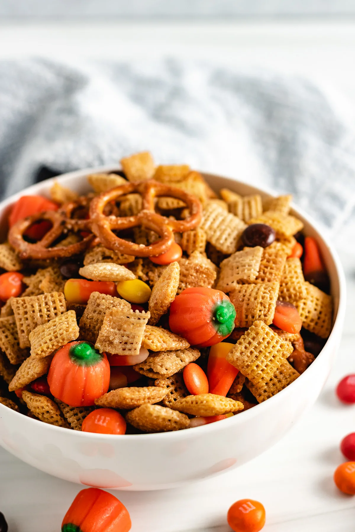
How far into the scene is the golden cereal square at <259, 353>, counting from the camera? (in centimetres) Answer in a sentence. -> The depth of the golden cereal square at <259, 353> is 29.6 centimetres.
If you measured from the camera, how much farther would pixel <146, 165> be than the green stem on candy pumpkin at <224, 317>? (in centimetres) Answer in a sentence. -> Pixel <146, 165> sits deeper in the scene than the green stem on candy pumpkin at <224, 317>, by 7.8 centimetres.
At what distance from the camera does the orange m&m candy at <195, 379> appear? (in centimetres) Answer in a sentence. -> The range from the camera to the orange m&m candy at <195, 379> is 29.5 centimetres.
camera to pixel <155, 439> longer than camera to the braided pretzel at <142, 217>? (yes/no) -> no
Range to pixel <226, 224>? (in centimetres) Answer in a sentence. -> From where the picture was taken, pixel <226, 224> is about 34.2 centimetres away.
